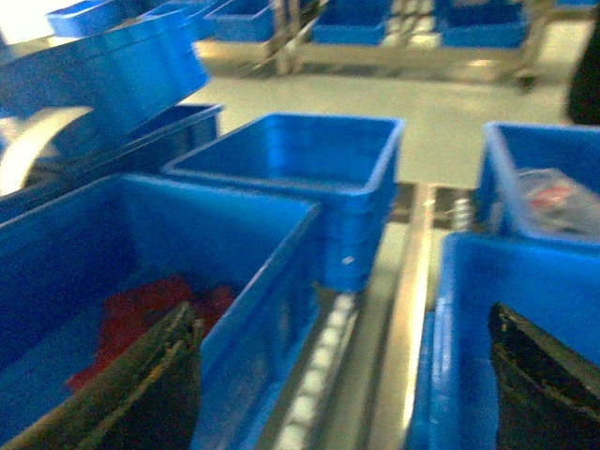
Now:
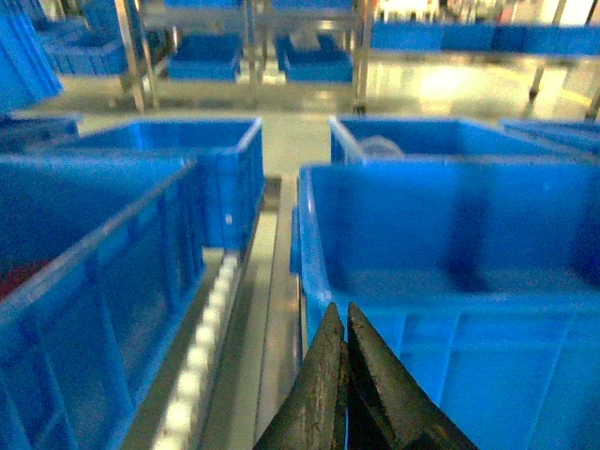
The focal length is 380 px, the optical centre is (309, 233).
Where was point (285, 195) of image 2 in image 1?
[417, 213]
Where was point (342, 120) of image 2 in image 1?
[502, 126]
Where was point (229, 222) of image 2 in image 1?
[348, 263]
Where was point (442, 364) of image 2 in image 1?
out of view
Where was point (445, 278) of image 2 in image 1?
out of view
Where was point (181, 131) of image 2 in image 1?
[314, 127]
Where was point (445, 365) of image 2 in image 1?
out of view
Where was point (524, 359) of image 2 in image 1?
out of view
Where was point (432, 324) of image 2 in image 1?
out of view
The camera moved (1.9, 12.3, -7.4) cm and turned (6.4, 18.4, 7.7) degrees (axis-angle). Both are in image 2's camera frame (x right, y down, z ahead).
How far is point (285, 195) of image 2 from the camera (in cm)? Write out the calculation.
Same point in image 1: (417, 213)
Lens distortion: small
With the camera's turn undone = (417, 213) rotated by (-6.4, -18.4, -7.7) degrees = (292, 250)
Parallax in y = 250 - 195 = 55 px
Pixels from centre = 250 - 233 = 17 px
Depth = (focal length × move down - pixels from centre × move ahead) / parallax = (380 × 12.3 - 17 × (-7.4)) / 55 = (4674 - (-125.8)) / 55 = 4799.8 / 55 = 87.3 cm
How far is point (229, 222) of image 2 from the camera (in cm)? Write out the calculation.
Same point in image 1: (348, 263)
Lens distortion: small
With the camera's turn undone = (348, 263) rotated by (-6.4, -18.4, -7.7) degrees = (231, 310)
Parallax in y = 310 - 222 = 88 px
Pixels from centre = 310 - 233 = 77 px
Depth = (focal length × move down - pixels from centre × move ahead) / parallax = (380 × 12.3 - 77 × (-7.4)) / 88 = (4674 - (-569.8)) / 88 = 5243.8 / 88 = 59.6 cm
